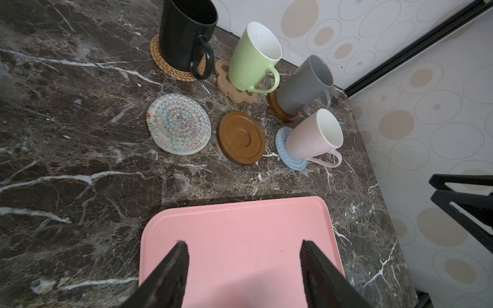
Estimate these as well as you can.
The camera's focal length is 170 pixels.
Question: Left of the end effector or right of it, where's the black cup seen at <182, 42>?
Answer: left

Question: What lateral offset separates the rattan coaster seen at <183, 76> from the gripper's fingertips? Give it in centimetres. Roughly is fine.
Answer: 11 to the left

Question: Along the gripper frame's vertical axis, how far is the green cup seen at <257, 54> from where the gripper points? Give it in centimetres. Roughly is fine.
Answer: 10 up

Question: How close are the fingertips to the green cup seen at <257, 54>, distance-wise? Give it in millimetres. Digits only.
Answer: 305

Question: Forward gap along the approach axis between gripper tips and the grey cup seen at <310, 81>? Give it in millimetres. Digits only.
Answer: 335

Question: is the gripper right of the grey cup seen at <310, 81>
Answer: no

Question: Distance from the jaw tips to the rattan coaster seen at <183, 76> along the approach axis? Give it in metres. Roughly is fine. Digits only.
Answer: 0.30

